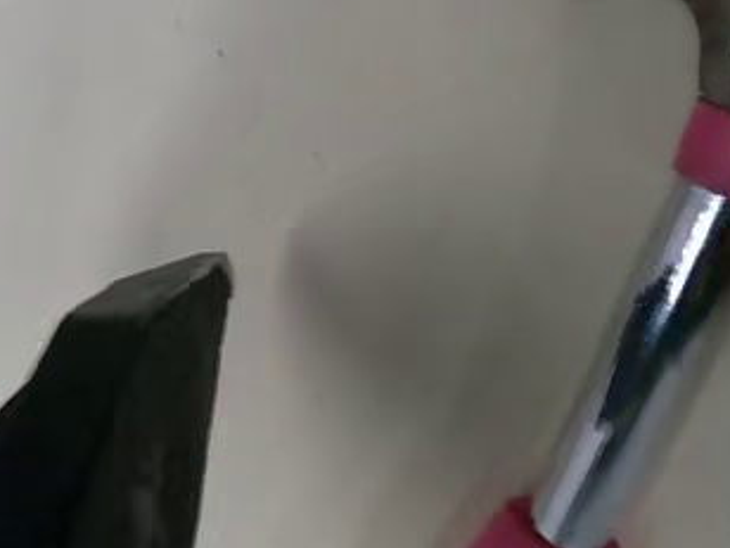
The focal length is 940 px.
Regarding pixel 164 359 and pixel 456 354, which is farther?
pixel 456 354

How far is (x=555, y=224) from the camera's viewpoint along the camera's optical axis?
0.10 m

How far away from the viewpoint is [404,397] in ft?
0.38

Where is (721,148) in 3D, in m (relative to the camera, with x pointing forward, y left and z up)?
(0.088, -0.035, 0.012)

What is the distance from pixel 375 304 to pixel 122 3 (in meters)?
0.05

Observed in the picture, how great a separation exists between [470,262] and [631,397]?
0.02 meters

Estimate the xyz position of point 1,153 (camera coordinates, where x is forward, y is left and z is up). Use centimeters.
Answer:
(11.8, 4.5, 1.5)

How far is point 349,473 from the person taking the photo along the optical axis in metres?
0.12

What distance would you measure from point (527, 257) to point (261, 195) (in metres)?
0.03

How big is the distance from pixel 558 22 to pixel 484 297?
32 mm

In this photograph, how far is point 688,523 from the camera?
0.358ft

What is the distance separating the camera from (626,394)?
102mm

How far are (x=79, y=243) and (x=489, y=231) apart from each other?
5.2cm

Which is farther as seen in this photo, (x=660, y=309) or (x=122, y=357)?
(x=660, y=309)

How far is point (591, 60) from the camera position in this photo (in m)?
0.10

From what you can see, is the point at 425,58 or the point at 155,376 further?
the point at 425,58

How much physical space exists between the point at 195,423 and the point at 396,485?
3.4cm

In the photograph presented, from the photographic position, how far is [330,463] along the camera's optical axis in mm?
119

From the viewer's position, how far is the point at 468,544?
0.12 metres

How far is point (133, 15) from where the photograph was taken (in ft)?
0.36

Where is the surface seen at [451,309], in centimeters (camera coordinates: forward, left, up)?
(10.9, -1.0, -0.4)
